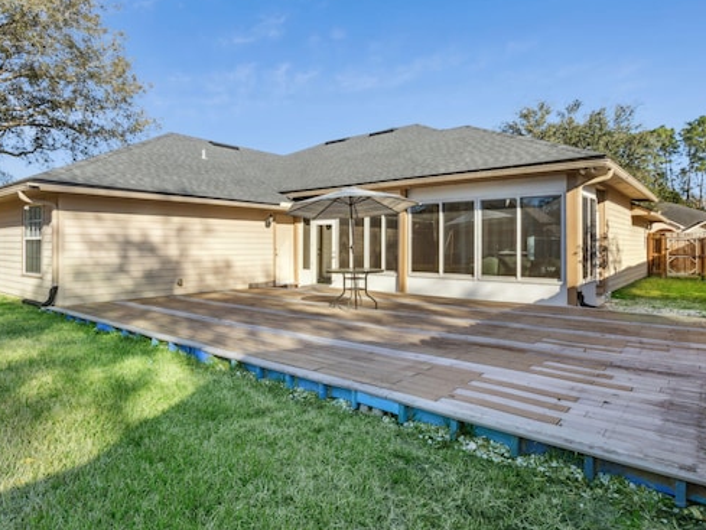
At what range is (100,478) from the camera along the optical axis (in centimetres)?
225

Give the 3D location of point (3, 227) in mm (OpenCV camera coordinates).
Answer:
(-8593, -923, 9989)

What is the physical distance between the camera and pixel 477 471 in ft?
8.14

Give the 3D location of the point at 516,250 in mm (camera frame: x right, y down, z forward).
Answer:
(3197, -286, 8587)

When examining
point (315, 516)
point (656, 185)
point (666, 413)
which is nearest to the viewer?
point (315, 516)

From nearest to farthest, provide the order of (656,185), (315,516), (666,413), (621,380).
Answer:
1. (315,516)
2. (666,413)
3. (621,380)
4. (656,185)

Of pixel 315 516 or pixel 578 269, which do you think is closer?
pixel 315 516

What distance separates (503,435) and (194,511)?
188 cm

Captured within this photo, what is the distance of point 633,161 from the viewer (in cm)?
2346

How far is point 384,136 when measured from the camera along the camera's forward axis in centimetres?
1366

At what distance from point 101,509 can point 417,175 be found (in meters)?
8.44

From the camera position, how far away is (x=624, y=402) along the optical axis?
3171 millimetres

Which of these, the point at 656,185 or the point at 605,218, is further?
the point at 656,185

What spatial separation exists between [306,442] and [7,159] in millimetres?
18734

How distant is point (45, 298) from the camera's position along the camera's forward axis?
8186 mm

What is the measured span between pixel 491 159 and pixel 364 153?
474cm

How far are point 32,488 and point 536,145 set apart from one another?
935cm

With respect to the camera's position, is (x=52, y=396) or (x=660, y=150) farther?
(x=660, y=150)

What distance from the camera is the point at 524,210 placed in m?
8.45

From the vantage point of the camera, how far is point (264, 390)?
3702mm

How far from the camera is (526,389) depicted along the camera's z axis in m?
3.40

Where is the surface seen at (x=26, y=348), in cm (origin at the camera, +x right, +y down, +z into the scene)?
(-393, 101, 491)

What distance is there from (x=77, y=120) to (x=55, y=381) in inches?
554
